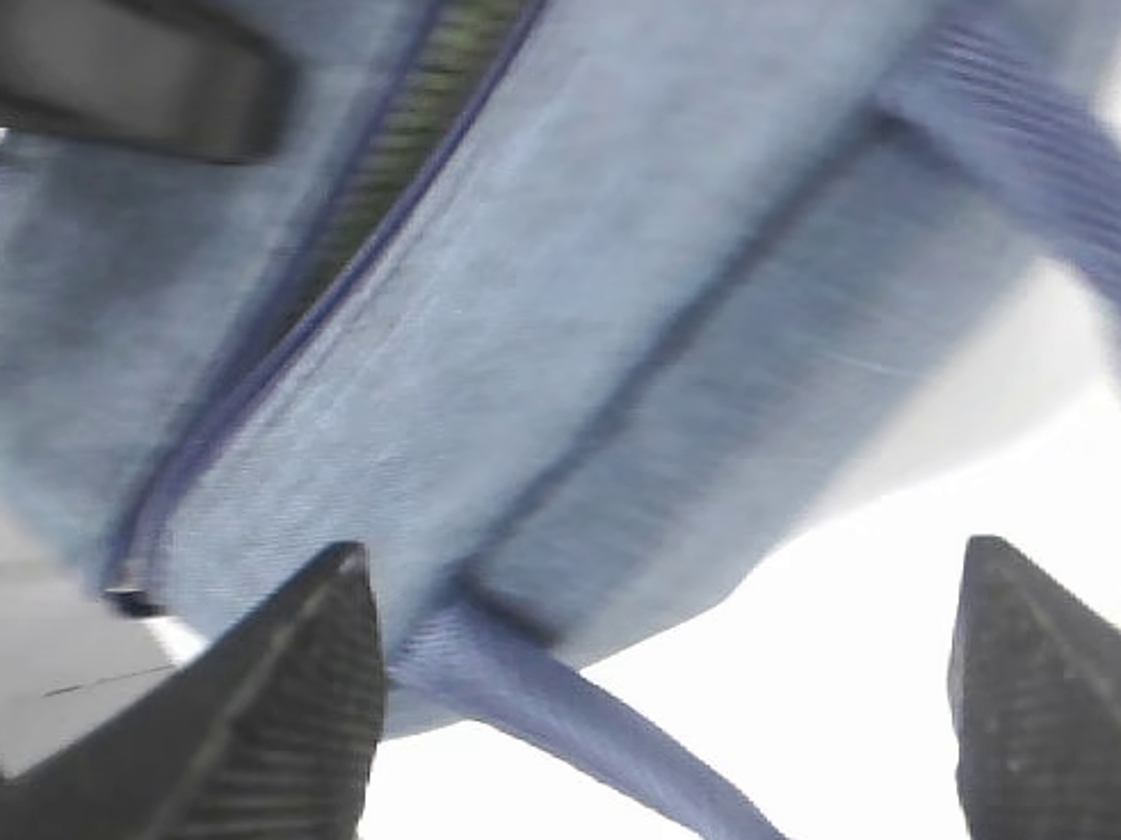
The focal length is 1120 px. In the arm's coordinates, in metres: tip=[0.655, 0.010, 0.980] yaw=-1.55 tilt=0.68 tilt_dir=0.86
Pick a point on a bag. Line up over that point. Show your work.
Bag: pixel (686, 217)
Spot straight below the gripper: (1026, 481)
Error right in the picture ≈ -0.012 m
Error up in the picture ≈ 0.048 m
Picture right, in the arm's axes = (cos(yaw), sin(yaw)) = (cos(-1.55), sin(-1.55)) = (0.021, -1.000)
Picture up, in the arm's axes = (-sin(yaw), cos(yaw)) = (1.000, 0.021)
Move = error right · picture right + error up · picture up = -0.012 · (0.021, -1.000) + 0.048 · (1.000, 0.021) = (0.048, 0.013) m
Target = tip + move = (0.655, 0.010) + (0.048, 0.013) = (0.703, 0.023) m
Length of the move = √(0.048² + 0.013²) = 0.050 m
Lined up to begin with (within 0.02 m)? 0.050 ≥ 0.02, so no
